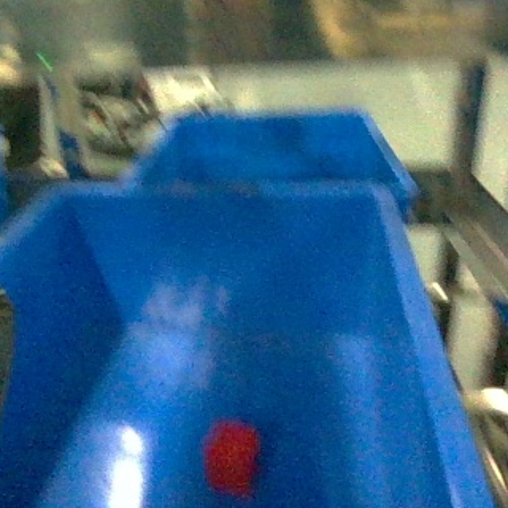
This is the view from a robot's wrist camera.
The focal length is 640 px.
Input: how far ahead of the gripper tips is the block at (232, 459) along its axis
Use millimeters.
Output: Approx. 235 millimeters.
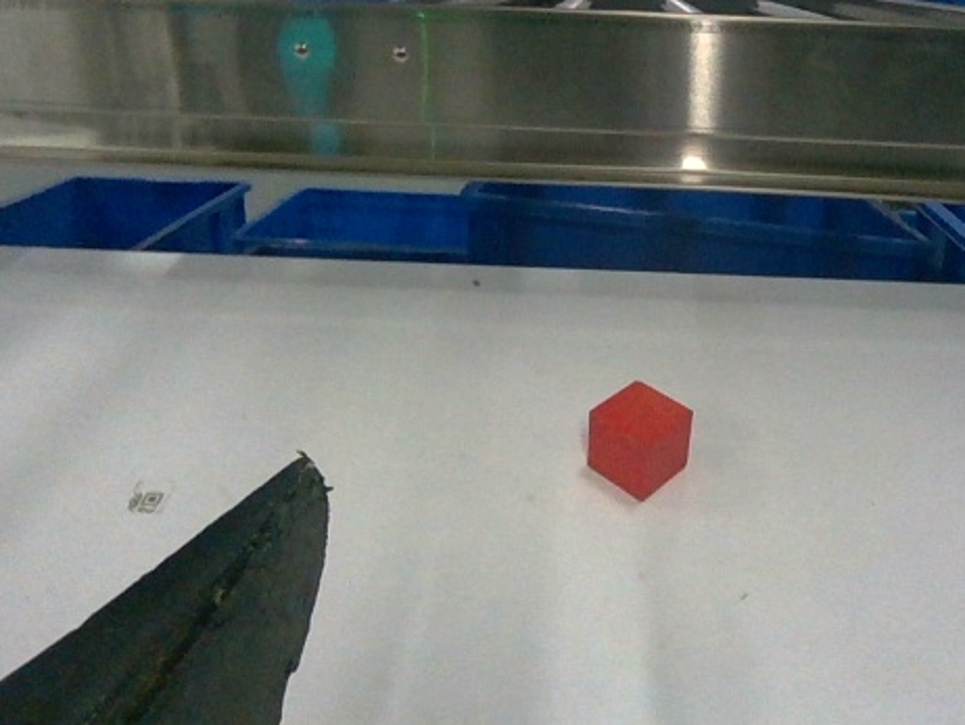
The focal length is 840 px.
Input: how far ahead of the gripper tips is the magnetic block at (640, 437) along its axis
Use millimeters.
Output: Approx. 223 millimeters.
